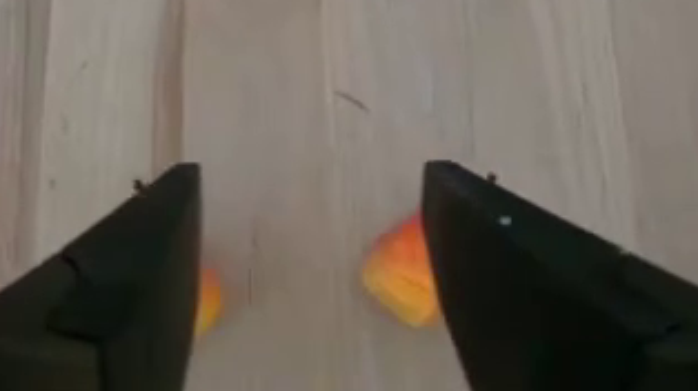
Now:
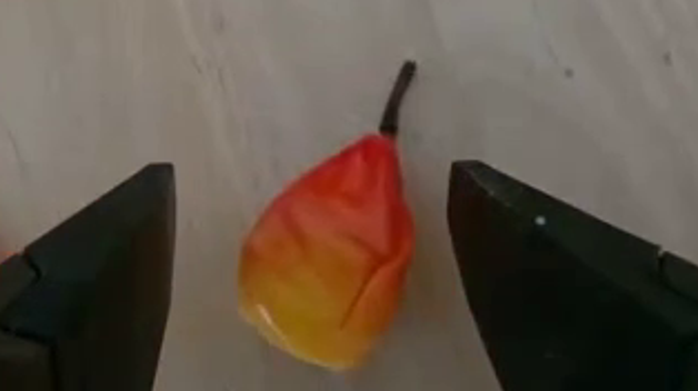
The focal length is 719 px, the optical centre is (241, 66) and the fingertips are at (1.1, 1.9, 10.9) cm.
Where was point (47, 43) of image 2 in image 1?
[241, 112]
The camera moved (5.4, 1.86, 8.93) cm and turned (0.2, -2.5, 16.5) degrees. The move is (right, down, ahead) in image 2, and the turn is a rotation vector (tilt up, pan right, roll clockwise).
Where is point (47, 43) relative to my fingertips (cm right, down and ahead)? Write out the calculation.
Match in image 1: (241, 112)
Lens distortion: small
With the camera's turn undone = (241, 112) rotated by (-0.2, 2.5, -16.5) degrees = (285, 108)
Parallax in x = 285 − 47 = 238 px
Pixels from centre = 285 − 241 = 44 px
Depth = (focal length × move right − pixels from centre × move ahead) ÷ parallax = (719 × 5.4 − 44 × 8.93) ÷ 238 = (3882.6 − 392.92) ÷ 238 = 3489.68 ÷ 238 = 14.7 cm
Right of the camera = (x − centre x) × depth ÷ focal length = (47 − 241) × 14.7 ÷ 719 = -4.0 cm
Down from the camera = (y − centre y) × depth ÷ focal length = (43 − 66) × 14.7 ÷ 719 = -0.5 cm
From the fingertips = (right, down, depth) − fingertips = (-4.0, -0.5, 14.7) − (1.1, 1.9, 10.9) = (-5.1, -2.4, 3.8) cm
Between the fingers? no
